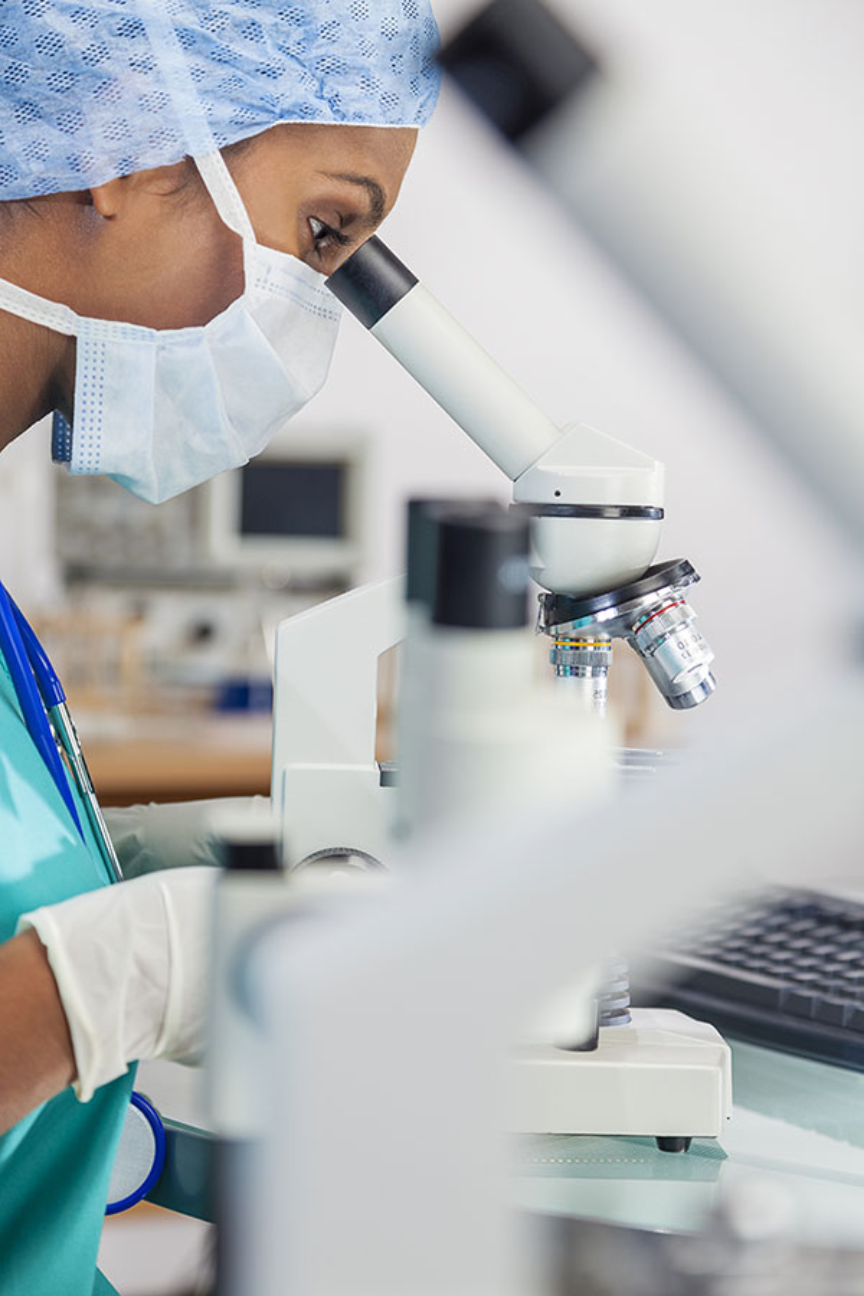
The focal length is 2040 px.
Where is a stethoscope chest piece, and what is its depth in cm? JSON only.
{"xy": [137, 1157], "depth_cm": 87.1}
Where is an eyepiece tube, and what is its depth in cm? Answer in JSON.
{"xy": [442, 359], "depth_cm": 87.0}
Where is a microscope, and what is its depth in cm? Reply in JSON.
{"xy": [575, 619], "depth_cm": 82.7}
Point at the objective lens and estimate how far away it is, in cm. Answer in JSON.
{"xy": [676, 653], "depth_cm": 82.6}
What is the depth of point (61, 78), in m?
0.817
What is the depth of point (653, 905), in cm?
47.4
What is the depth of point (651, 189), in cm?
48.4
